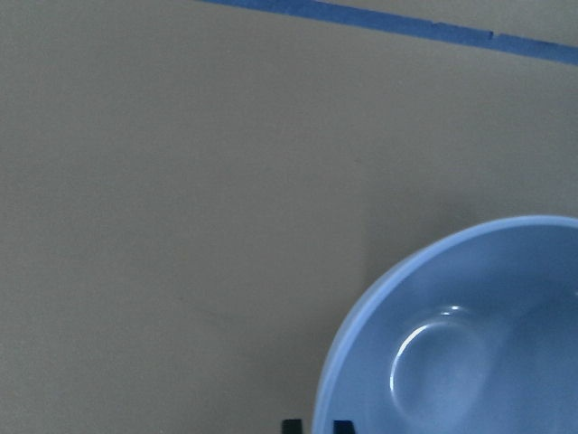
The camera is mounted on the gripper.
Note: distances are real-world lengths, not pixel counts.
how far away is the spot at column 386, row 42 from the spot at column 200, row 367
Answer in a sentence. My estimate is 18.1 cm.
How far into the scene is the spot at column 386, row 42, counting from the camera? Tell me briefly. 20.9 cm.
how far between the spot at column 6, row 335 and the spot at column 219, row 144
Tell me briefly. approx 12.9 cm
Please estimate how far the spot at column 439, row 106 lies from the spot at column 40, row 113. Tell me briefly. About 19.1 cm apart.
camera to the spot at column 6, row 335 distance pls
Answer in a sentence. Its depth is about 18.8 cm.
